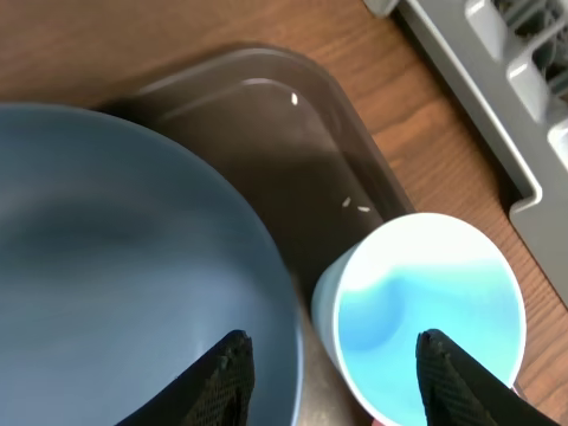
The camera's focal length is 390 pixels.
To centre the light blue cup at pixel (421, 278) in the frame, would a left or right pan of the camera help?
Answer:
right
In which direction, left or right, would the light blue cup travel across the frame if it were taken away from the middle?
Answer:
right
